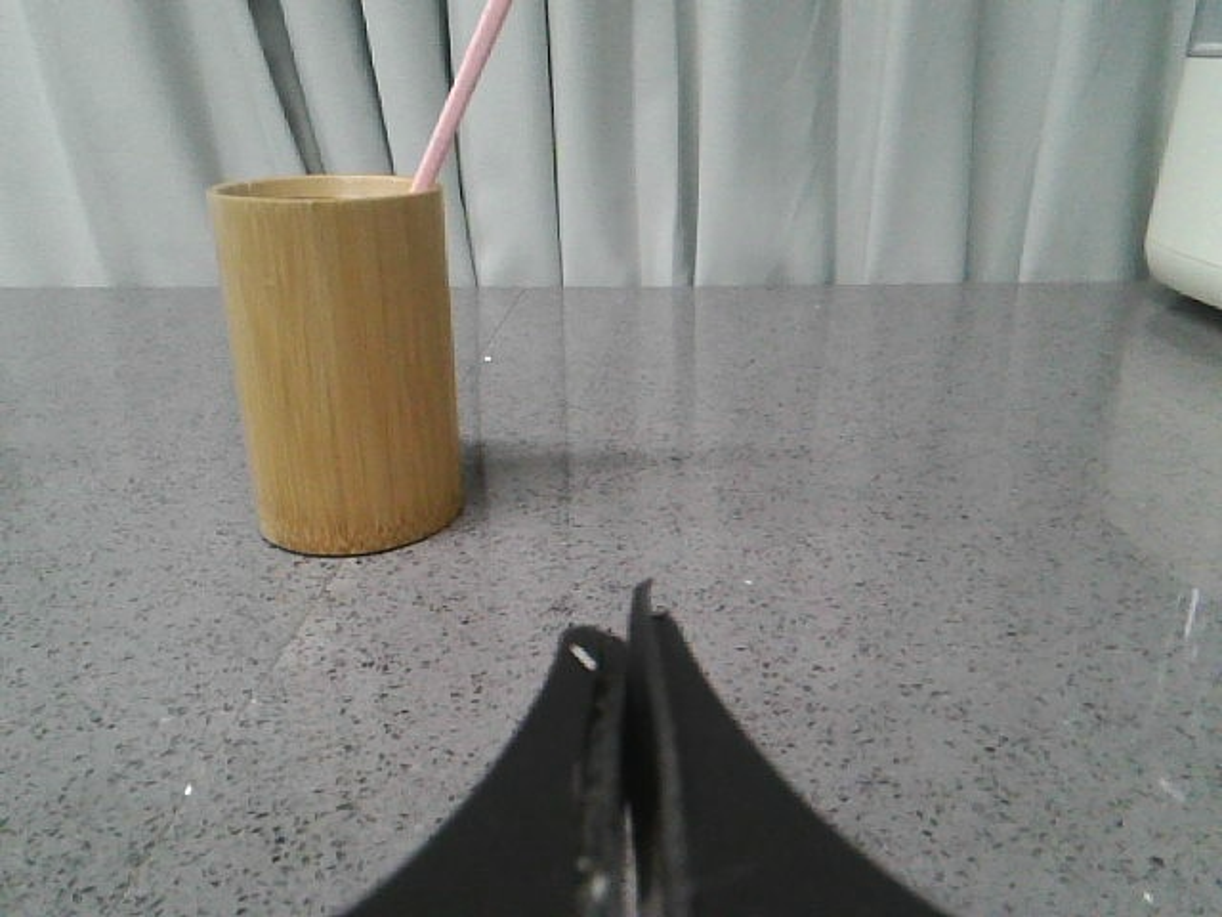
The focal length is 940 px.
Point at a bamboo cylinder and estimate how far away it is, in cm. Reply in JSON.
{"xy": [346, 365], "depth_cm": 32.4}
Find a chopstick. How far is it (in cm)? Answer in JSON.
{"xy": [463, 92], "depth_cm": 32.9}
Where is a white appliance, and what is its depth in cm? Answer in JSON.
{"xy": [1188, 161], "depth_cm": 60.0}
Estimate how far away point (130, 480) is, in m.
0.424
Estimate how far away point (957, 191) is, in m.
0.713
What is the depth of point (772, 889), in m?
0.063
